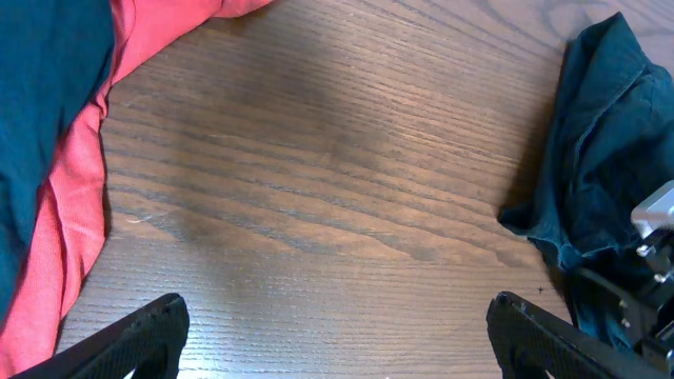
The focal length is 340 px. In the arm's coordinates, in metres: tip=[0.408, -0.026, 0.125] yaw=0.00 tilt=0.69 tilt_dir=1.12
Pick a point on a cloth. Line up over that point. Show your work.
Cloth: at (151, 21)
Going straight down, the gripper lands at: (267, 272)
Offset right in the image ≈ -0.078 m
Offset up in the image ≈ 0.149 m
Image right, in the arm's axes = (cos(yaw), sin(yaw)) = (cos(0.00), sin(0.00)) = (1.000, 0.000)
Image up, in the arm's axes = (-sin(yaw), cos(yaw)) = (0.000, 1.000)
Move = offset right × image right + offset up × image up = -0.078 × (1.000, 0.000) + 0.149 × (0.000, 1.000) = (-0.078, 0.149) m
Goal = tip + move = (0.408, -0.026) + (-0.078, 0.149) = (0.330, 0.123) m
Distance to move = √((-0.078)² + 0.149²) = 0.168 m
Already lined up (within 0.02 m)? 0.168 ≥ 0.02, so no
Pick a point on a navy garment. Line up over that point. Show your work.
Navy garment: at (609, 147)
Going straight down, the gripper lands at: (267, 272)
Offset right in the image ≈ 0.280 m
Offset up in the image ≈ 0.100 m
Image right, in the arm's axes = (cos(yaw), sin(yaw)) = (cos(0.00), sin(0.00)) = (1.000, 0.000)
Image up, in the arm's axes = (-sin(yaw), cos(yaw)) = (0.000, 1.000)
Move = offset right × image right + offset up × image up = 0.280 × (1.000, 0.000) + 0.100 × (0.000, 1.000) = (0.280, 0.100) m
Goal = tip + move = (0.408, -0.026) + (0.280, 0.100) = (0.688, 0.074) m
Distance to move = √(0.280² + 0.100²) = 0.297 m
Already lined up (within 0.02 m)? 0.297 ≥ 0.02, so no
